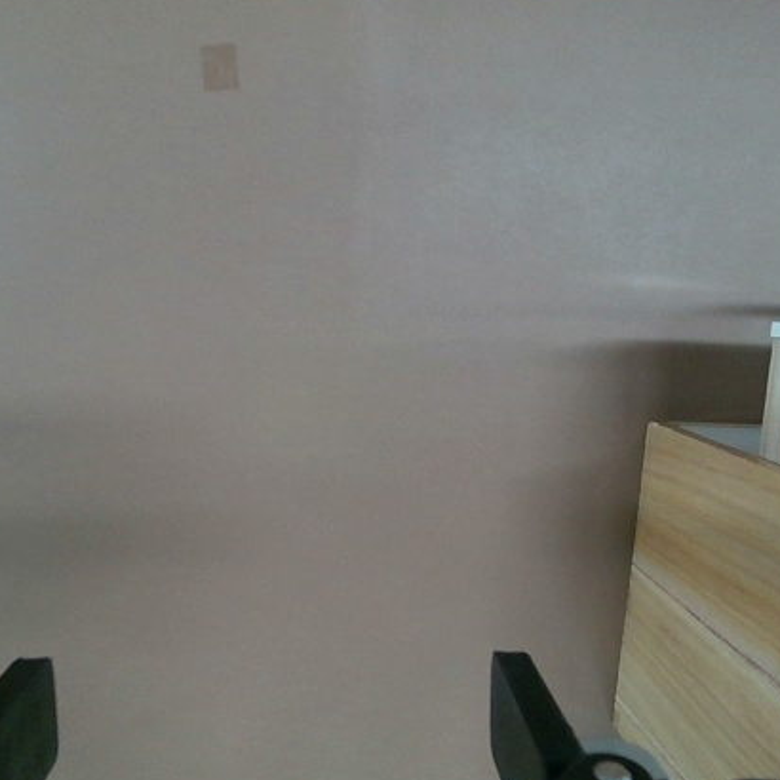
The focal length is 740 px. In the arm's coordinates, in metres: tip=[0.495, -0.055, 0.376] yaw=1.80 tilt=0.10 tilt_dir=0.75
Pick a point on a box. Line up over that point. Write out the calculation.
Box: at (777, 630)
Going straight down, the gripper lands at: (284, 387)
Offset right in the picture ≈ 0.272 m
Offset up in the picture ≈ -0.119 m
Picture right, in the arm's axes = (cos(yaw), sin(yaw)) = (cos(1.80), sin(1.80)) = (-0.227, 0.974)
Picture up, in the arm's axes = (-sin(yaw), cos(yaw)) = (-0.974, -0.227)
Move = offset right × picture right + offset up × picture up = 0.272 × (-0.227, 0.974) + (-0.119) × (-0.974, -0.227) = (0.054, 0.292) m
Goal = tip + move = (0.495, -0.055) + (0.054, 0.292) = (0.549, 0.237) m
Length of the move = √(0.054² + 0.292²) = 0.297 m
Lined up already (within 0.02 m)? 0.297 ≥ 0.02, so no
